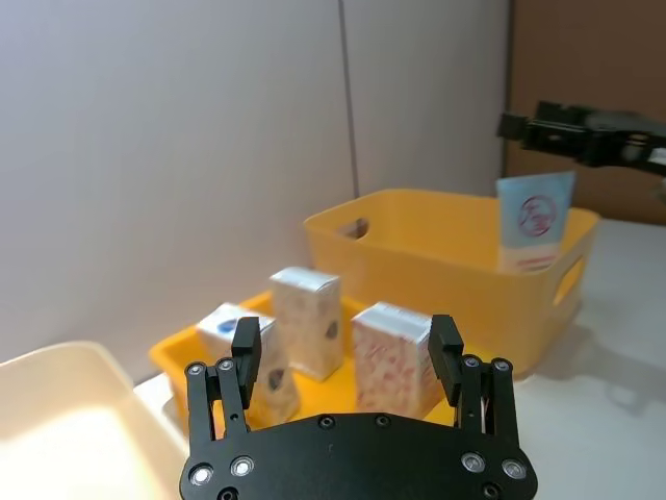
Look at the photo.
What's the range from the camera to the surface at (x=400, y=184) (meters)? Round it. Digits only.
0.67

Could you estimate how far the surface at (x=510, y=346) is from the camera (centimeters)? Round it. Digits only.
37

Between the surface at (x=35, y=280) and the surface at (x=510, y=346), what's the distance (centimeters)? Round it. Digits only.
43

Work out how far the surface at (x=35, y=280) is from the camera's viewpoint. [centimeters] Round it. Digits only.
35

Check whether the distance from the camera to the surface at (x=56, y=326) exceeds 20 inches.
no

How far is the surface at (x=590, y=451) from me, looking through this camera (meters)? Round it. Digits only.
0.31

